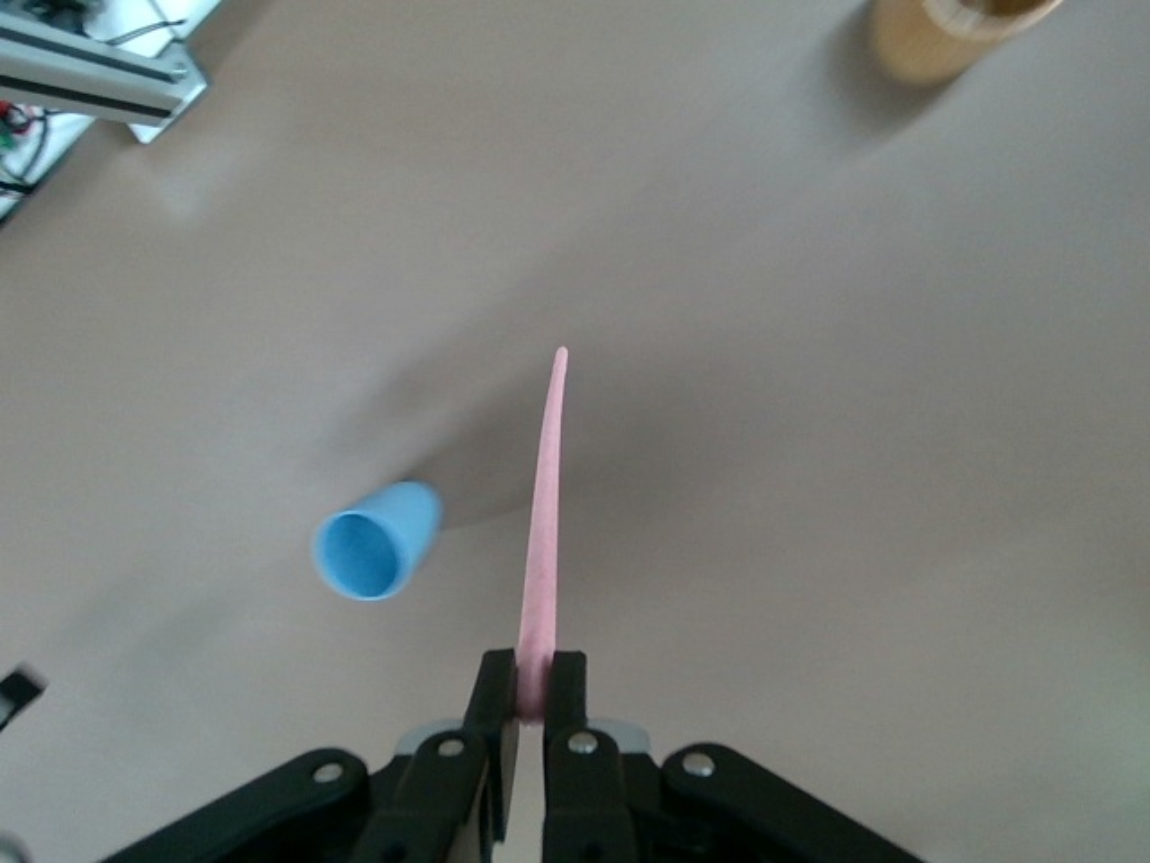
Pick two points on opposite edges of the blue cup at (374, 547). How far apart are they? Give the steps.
Physical size ≈ 11.3 cm
Opposite edges: (324, 576), (440, 512)
Size in the image = sqrt((440 - 324)^2 + (576 - 512)^2) = 132 px
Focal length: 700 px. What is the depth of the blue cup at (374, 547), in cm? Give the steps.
Depth = focal length * physical size / size in the image = 700 * 11.3 / 132 = 59.9 cm
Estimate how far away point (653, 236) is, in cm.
54.3
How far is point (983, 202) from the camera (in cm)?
49.4
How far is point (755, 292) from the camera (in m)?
0.54
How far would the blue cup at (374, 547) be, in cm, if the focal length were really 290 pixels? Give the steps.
Depth = focal length * physical size / size in the image = 290 * 11.3 / 132 = 24.8 cm
